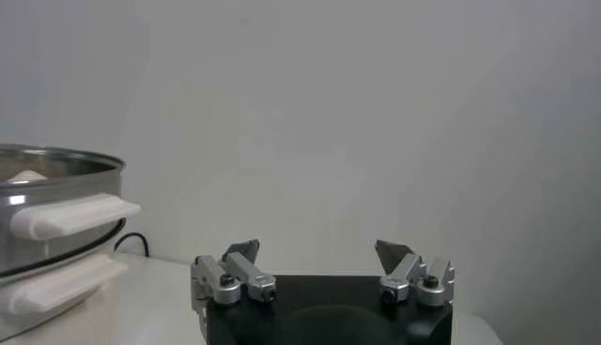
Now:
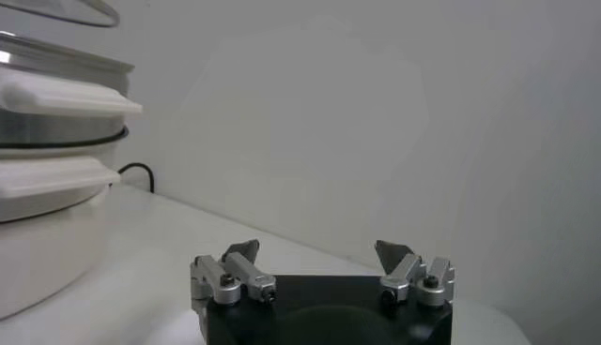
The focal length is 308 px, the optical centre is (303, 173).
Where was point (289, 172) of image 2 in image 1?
[273, 220]
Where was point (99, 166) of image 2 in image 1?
[109, 260]
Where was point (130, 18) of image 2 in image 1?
[109, 102]
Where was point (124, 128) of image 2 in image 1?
[122, 217]
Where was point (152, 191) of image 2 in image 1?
[147, 256]
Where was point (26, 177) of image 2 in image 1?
[55, 289]
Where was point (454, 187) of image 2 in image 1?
[419, 214]
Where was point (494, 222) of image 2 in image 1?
[458, 240]
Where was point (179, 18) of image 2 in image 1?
[155, 97]
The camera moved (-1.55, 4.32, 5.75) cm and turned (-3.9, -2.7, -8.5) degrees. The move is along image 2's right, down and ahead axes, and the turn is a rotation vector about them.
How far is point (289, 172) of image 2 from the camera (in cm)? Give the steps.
In image 1: (273, 220)
Lens distortion: small
Corrected for the turn = (273, 220) rotated by (3.9, 2.7, 8.5) degrees = (283, 195)
Disparity in y = 195 - 172 = 23 px
Pixels from centre = 195 - 173 = 22 px
Depth = (focal length · move down - pixels from centre · move ahead) / disparity = (308 · 4.32 - 22 · 5.75) / 23 = (1330.56 - 126.5) / 23 = 1204.06 / 23 = 52.4 cm
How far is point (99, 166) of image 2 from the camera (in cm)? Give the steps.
In image 1: (109, 260)
Lens distortion: small
Corrected for the turn = (109, 260) rotated by (3.9, 2.7, 8.5) degrees = (122, 209)
Disparity in y = 209 - 166 = 43 px
Pixels from centre = 209 - 173 = 36 px
Depth = (focal length · move down - pixels from centre · move ahead) / disparity = (308 · 4.32 - 36 · 5.75) / 43 = (1330.56 - 207) / 43 = 1123.56 / 43 = 26.1 cm
